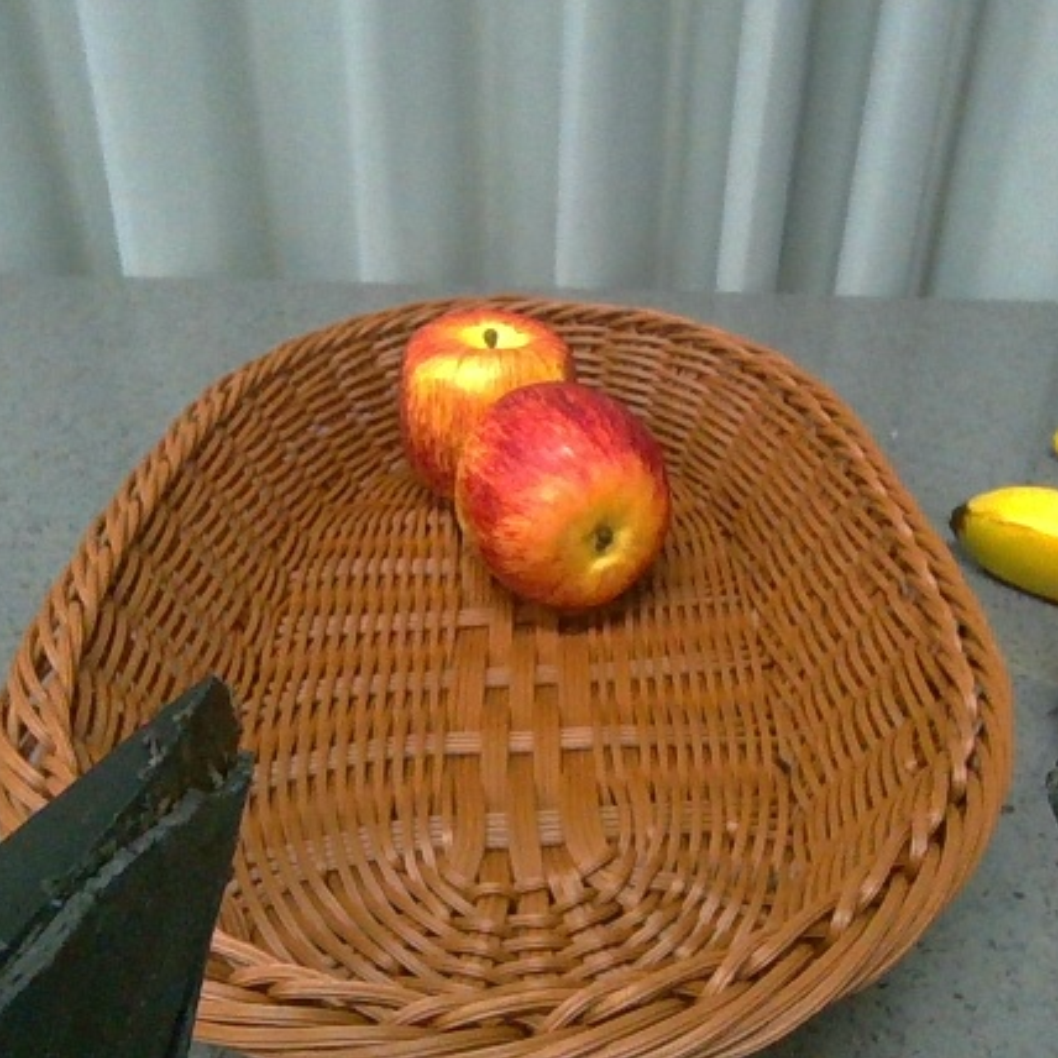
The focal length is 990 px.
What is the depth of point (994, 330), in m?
0.600
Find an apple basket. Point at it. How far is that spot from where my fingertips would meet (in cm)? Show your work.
Where the fingertips would meet: at (629, 690), depth: about 10.2 cm
Apple basket: at (915, 866), depth: about 18.1 cm
Forward = object depth - fingertip depth = 18.1 - 10.2 = 7.9 cm
Right of the fingertips: about 6.0 cm
Down from the fingertips: about 5.0 cm
Straight-line distance = sqrt(forward^2 + right^2 + down^2) = sqrt(7.9^2 + 6.0^2 + 5.0^2) = 11.1 cm
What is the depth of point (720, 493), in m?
0.382
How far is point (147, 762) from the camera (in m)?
0.082
